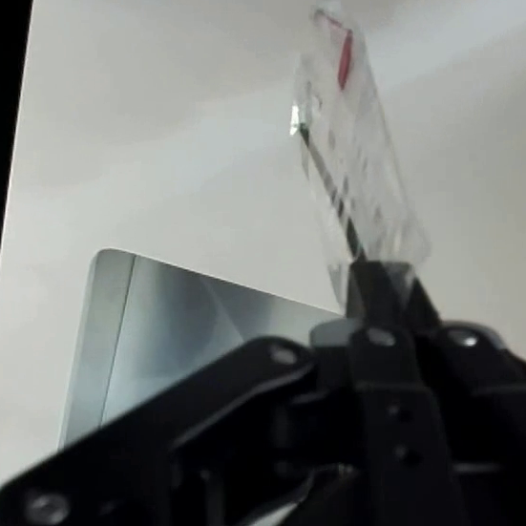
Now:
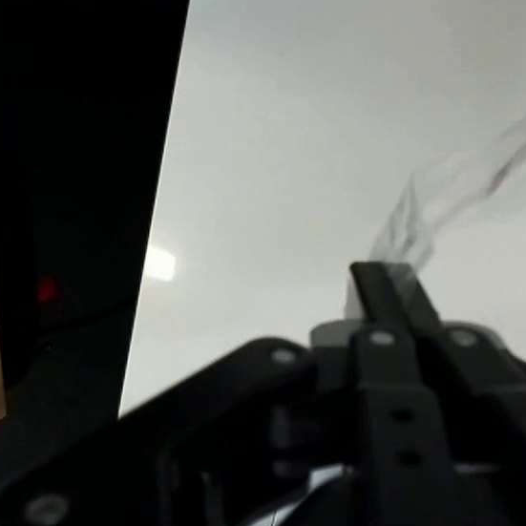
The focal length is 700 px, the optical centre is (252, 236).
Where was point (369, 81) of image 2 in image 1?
[171, 1]
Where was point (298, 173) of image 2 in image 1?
[127, 65]
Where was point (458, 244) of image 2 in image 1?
[234, 107]
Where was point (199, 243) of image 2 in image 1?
[58, 120]
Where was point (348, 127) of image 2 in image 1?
[160, 32]
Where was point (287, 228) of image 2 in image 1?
[122, 104]
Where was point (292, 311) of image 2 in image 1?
[129, 162]
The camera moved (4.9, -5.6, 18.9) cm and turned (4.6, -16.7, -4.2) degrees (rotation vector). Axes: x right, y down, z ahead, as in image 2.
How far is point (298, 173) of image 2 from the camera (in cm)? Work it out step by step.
In image 1: (127, 65)
Lens distortion: small
Without the rotation = (127, 65) rotated by (-4.6, 16.7, 4.2) degrees = (344, 124)
Parallax in y = 124 - 173 = -49 px
Pixels from centre = 124 - 236 = -112 px
Depth = (focal length * move down - pixels from centre * move ahead) / parallax = (700 * (-5.6) - (-112) * 18.9) / (-49) = (-3920 - (-2116.8)) / (-49) = -1803.2 / (-49) = 36.8 cm
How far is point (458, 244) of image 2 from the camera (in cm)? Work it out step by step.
In image 1: (234, 107)
Lens distortion: small
Without the rotation = (234, 107) rotated by (-4.6, 16.7, 4.2) degrees = (449, 168)
Parallax in y = 168 - 244 = -76 px
Pixels from centre = 168 - 236 = -68 px
Depth = (focal length * move down - pixels from centre * move ahead) / parallax = (700 * (-5.6) - (-68) * 18.9) / (-76) = (-3920 - (-1285.2)) / (-76) = -2634.8 / (-76) = 34.7 cm
